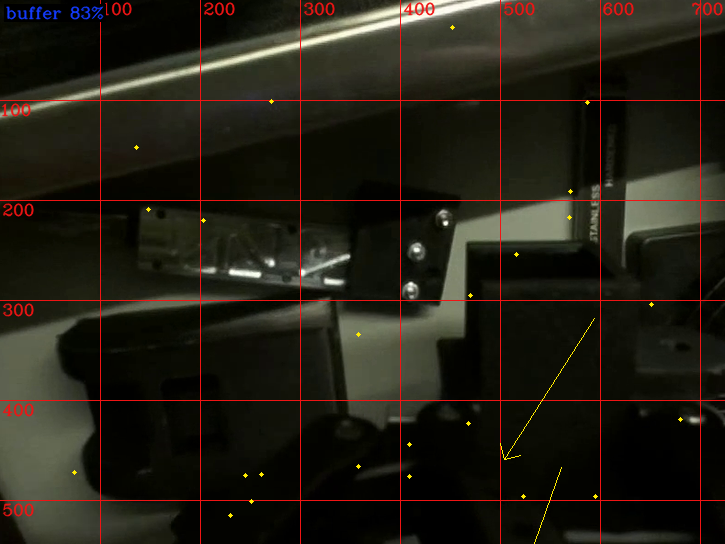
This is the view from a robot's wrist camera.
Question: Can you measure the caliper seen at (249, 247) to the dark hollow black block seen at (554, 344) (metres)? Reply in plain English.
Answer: About 0.113 metres.

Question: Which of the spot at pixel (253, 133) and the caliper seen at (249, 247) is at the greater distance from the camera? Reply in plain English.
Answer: My answer is the caliper seen at (249, 247).

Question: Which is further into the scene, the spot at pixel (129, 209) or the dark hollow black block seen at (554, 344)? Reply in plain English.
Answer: The spot at pixel (129, 209) is farther.

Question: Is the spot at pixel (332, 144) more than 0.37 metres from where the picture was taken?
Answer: no

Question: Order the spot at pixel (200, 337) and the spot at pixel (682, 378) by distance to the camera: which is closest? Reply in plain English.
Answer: It looks like the spot at pixel (682, 378) is nearer.

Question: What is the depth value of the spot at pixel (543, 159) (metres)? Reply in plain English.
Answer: The spot at pixel (543, 159) sits about 0.217 metres away.

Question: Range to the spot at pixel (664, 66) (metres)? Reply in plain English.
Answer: That's 0.211 metres.

